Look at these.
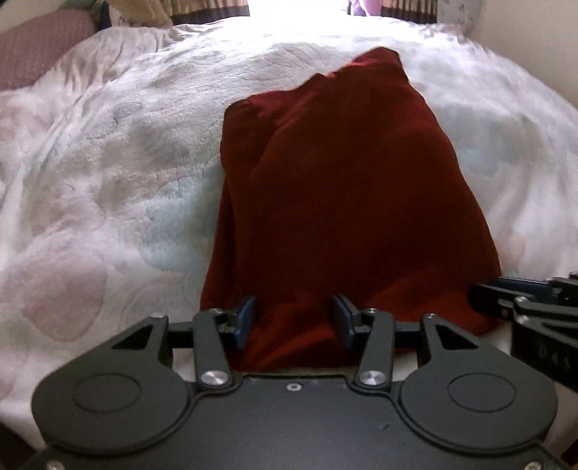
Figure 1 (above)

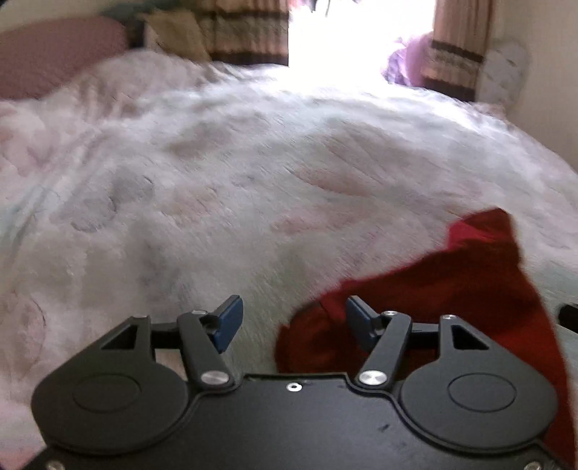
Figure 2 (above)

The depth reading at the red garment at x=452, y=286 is 16.4 cm.
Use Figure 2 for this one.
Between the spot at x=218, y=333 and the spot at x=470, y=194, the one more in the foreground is the spot at x=218, y=333.
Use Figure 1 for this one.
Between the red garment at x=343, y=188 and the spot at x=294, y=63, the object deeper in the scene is the spot at x=294, y=63.
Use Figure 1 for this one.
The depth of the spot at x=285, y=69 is 40.9 cm.
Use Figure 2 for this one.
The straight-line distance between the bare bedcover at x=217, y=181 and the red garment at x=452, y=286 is 27.3 cm.
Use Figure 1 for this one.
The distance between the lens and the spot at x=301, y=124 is 20.1 cm.
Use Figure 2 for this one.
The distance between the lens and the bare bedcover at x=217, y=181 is 31.3 cm.
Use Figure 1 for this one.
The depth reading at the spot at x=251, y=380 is 6.1 cm.
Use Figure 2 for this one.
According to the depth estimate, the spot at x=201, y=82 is 89.7 cm from the camera.
